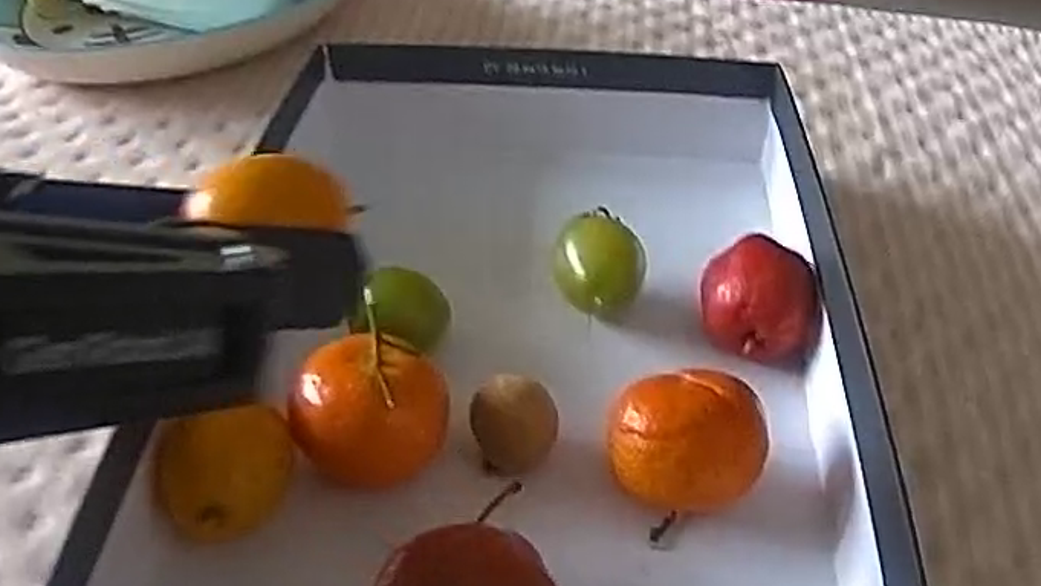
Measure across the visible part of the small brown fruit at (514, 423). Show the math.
Actual size ≈ 2.5 cm
Edge pixels: (514, 375), (514, 475)
Apparent size = 475 - 375 = 100 px
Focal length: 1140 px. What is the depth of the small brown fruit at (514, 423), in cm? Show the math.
Depth = focal length · actual size / apparent size = 1140 · 2.5 / 100 = 28.5 cm
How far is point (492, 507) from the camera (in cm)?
28.0
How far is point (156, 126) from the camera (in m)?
0.45
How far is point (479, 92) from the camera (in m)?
0.41
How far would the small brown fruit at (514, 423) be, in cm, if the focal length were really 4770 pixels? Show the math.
Depth = focal length · actual size / apparent size = 4770 · 2.5 / 100 = 119.2 cm
